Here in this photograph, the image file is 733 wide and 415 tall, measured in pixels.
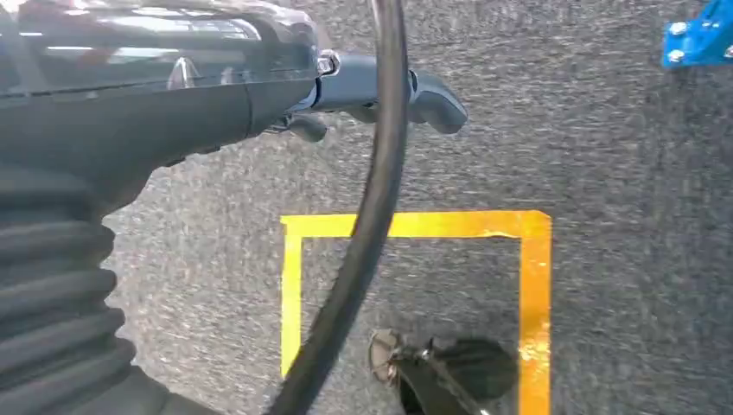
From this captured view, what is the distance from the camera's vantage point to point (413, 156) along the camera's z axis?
502 mm

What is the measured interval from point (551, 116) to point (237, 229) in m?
0.487

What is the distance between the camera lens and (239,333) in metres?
0.576

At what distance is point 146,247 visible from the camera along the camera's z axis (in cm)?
67.5

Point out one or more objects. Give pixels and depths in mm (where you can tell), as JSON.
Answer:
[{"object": "yellow tape square", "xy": [416, 226], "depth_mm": 494}, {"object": "dark cable", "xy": [372, 208]}]

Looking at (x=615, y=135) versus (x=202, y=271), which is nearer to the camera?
(x=615, y=135)

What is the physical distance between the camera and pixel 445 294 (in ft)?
1.545

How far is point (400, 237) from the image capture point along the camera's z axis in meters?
0.501

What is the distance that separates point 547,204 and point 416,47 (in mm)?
279

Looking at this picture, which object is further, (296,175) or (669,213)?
(296,175)

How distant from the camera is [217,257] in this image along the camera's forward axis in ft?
2.008

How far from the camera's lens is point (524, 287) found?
0.438m

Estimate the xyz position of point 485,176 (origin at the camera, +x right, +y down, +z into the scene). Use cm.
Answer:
(14.1, -4.1, 46.6)

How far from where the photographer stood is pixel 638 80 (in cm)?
41.2

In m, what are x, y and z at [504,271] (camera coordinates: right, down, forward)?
(0.159, 0.076, 0.448)

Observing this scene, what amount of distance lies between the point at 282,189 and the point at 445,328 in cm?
31.5

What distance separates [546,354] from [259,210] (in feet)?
1.468
